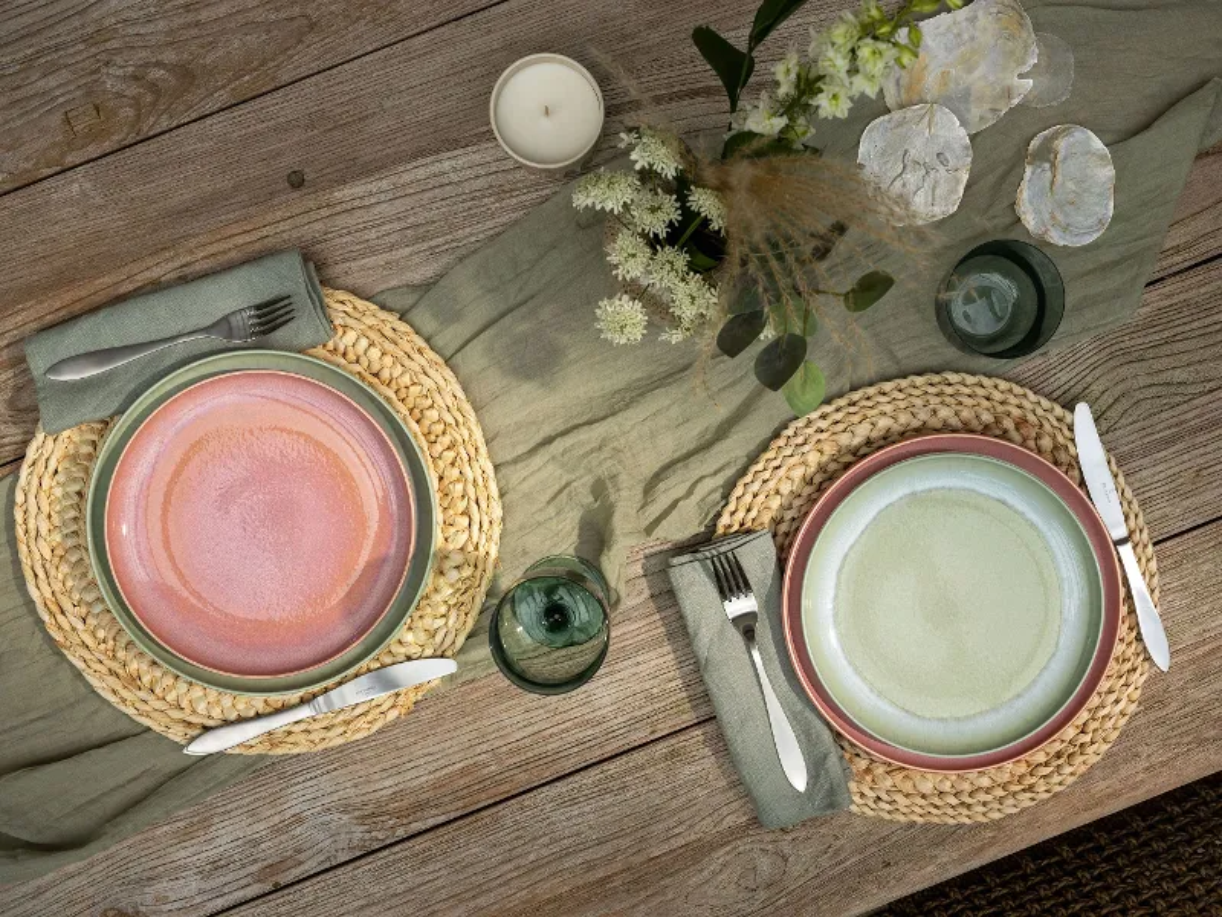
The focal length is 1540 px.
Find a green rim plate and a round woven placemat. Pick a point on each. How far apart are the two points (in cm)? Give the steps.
Green rim plate: at (367, 405), depth: about 118.9 cm
Round woven placemat: at (429, 621), depth: about 121.2 cm
Offset across the image: about 17.4 cm
Depth offset = 121.2 - 118.9 = 2.3 cm
Straight-line distance = sqrt(offset across the image^2 + depth offset^2) = sqrt(17.4^2 + 2.3^2) = 17.6 cm
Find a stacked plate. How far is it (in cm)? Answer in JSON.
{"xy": [261, 521], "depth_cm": 120.5}
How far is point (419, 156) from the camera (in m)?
1.257
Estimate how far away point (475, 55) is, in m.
1.257
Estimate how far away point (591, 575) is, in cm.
124.4
